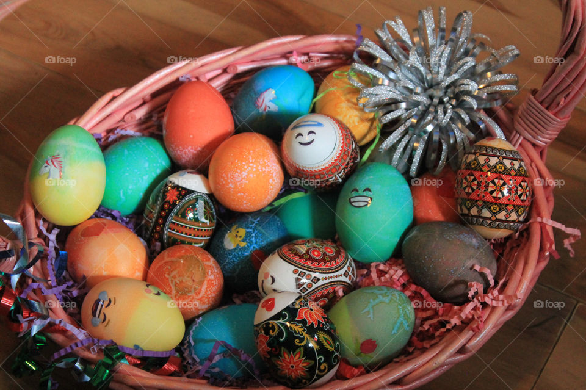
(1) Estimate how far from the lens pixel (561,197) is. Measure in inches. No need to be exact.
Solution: around 21 inches
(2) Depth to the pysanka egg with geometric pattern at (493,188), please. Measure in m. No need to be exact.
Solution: around 0.43 metres
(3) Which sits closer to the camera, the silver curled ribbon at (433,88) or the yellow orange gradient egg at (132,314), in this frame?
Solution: the yellow orange gradient egg
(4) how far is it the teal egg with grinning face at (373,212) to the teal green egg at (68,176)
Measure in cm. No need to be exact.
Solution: around 17 centimetres
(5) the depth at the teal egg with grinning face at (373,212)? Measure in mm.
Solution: around 442 millimetres
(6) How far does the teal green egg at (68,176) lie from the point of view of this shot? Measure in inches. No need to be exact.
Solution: around 17 inches
